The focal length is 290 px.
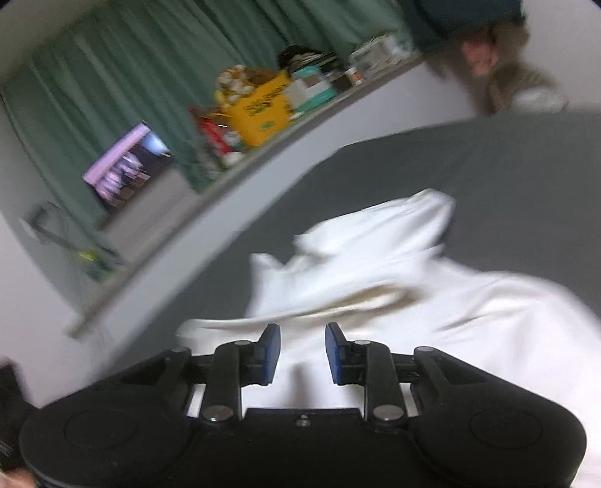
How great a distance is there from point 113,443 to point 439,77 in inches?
65.39

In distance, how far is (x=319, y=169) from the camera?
2.848 feet

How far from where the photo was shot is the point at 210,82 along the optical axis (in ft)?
4.301

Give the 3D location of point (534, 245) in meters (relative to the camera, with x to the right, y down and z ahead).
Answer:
(0.221, -0.002, 0.207)

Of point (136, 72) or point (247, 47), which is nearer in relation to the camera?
point (136, 72)

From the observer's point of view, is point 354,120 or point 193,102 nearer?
point 354,120

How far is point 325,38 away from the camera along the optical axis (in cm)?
132.4

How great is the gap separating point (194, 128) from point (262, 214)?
81.2 cm

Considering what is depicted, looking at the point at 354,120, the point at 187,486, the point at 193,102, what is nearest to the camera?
the point at 187,486

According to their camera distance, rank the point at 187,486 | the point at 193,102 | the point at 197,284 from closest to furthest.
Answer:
the point at 187,486 < the point at 197,284 < the point at 193,102

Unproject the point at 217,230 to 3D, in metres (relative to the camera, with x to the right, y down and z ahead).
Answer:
(-0.242, -0.041, 0.816)

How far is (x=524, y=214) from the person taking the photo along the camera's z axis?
24.2 cm

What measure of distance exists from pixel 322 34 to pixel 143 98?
1.023m

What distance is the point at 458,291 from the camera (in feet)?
0.683

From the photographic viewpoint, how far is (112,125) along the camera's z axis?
3.588 ft

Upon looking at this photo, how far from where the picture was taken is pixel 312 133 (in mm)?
922

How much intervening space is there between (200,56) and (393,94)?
1020mm

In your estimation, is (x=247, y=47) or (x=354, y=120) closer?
(x=354, y=120)

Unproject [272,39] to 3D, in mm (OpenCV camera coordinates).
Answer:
(-171, -1248, 1427)

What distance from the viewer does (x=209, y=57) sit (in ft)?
4.197

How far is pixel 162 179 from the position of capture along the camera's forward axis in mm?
721

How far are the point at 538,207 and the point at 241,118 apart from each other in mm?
1196

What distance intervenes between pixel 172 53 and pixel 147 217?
109.0 cm
